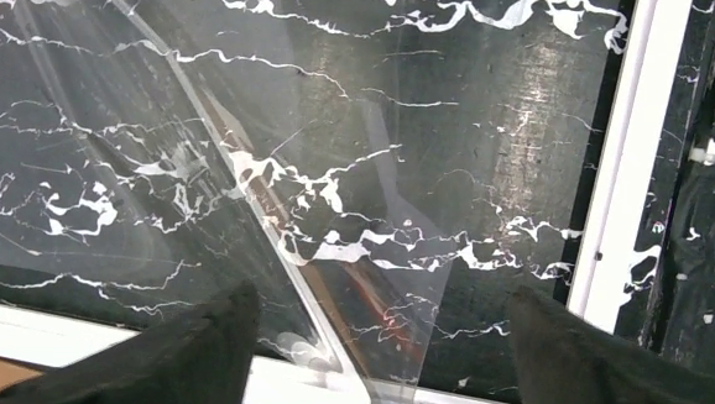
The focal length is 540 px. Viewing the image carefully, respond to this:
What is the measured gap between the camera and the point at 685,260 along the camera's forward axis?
0.296m

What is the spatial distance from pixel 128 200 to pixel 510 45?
23.0 cm

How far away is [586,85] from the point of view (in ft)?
0.958

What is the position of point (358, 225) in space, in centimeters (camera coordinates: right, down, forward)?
(0.1, 1.3, 30.2)

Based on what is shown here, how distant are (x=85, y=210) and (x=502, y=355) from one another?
9.88 inches

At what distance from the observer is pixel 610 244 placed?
26.9cm

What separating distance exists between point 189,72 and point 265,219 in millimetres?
91

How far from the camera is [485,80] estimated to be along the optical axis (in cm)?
29.5

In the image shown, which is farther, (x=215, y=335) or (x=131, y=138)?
(x=131, y=138)

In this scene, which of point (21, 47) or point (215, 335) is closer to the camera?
point (215, 335)

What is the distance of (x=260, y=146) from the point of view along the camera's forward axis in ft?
0.994

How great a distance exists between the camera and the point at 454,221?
299 mm

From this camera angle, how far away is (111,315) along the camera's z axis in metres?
0.311

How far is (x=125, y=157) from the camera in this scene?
0.307 meters

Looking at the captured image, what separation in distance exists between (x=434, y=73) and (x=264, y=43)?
9.5 cm

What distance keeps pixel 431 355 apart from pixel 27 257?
0.237 meters

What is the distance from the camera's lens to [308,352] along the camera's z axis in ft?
1.004

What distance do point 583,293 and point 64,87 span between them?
0.305 metres

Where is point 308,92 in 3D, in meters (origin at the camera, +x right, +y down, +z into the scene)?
(-0.026, -0.060, 0.300)

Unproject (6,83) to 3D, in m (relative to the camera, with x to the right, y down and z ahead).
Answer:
(-0.194, -0.066, 0.309)
